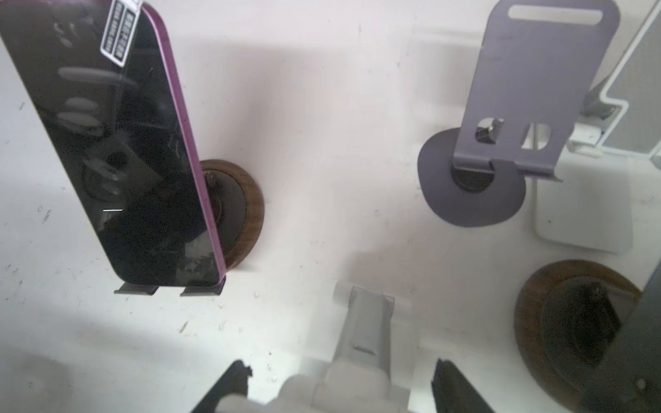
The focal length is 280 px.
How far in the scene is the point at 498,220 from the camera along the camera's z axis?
0.693 ft

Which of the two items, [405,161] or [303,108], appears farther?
[303,108]

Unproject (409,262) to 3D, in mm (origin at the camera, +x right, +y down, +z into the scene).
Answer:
(60, 40, 208)

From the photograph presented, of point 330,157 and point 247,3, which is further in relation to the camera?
point 247,3

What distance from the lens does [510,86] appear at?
15.0 centimetres

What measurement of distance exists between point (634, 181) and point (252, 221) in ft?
0.99

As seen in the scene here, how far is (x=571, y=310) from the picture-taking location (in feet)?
0.58

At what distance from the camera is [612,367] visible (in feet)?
0.40

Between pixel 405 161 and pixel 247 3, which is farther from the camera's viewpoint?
pixel 247 3

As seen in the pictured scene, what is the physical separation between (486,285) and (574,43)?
14.4 centimetres

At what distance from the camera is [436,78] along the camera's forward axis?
259 millimetres

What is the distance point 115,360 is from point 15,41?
18.8 centimetres

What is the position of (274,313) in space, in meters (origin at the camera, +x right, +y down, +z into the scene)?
(-0.041, 0.073, 0.206)

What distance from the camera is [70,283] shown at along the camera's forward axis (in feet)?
0.75

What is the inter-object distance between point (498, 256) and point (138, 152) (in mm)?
238

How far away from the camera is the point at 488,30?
14.2 centimetres

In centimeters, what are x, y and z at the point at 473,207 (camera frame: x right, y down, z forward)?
(11.2, 0.1, 21.6)

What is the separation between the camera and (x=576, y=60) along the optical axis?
5.45 inches

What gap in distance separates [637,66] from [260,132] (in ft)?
0.84

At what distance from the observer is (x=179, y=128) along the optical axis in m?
0.14

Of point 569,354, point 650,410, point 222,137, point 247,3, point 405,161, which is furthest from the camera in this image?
point 247,3

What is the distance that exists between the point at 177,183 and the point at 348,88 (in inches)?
6.81

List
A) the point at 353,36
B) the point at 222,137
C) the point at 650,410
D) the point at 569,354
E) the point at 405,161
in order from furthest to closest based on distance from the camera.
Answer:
the point at 353,36, the point at 222,137, the point at 405,161, the point at 569,354, the point at 650,410
